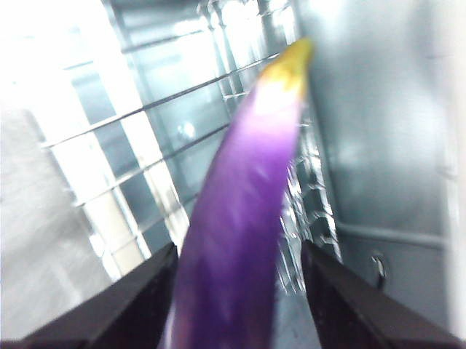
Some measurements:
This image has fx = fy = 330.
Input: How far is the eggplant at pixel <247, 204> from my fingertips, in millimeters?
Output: 24 millimeters.
